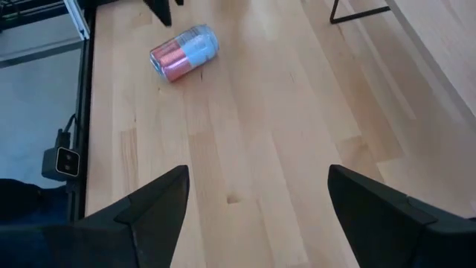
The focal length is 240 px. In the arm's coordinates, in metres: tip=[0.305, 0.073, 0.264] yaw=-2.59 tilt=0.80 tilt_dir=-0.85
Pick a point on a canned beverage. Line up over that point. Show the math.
Canned beverage: at (190, 48)
Where the gripper would land: (276, 221)
Offset right in the image ≈ -0.133 m
Offset up in the image ≈ 0.290 m
Image right, in the arm's axes = (cos(yaw), sin(yaw)) = (cos(-2.59), sin(-2.59)) = (-0.852, -0.524)
Image up, in the arm's axes = (-sin(yaw), cos(yaw)) = (0.524, -0.852)
Move = offset right * image right + offset up * image up = -0.133 * (-0.852, -0.524) + 0.290 * (0.524, -0.852) = (0.265, -0.177) m
Target = tip + move = (0.305, 0.073) + (0.265, -0.177) = (0.570, -0.104) m
Distance to move = sqrt(0.265^2 + (-0.177)^2) = 0.319 m
Already lined up (within 0.02 m)? 0.319 >= 0.02, so no
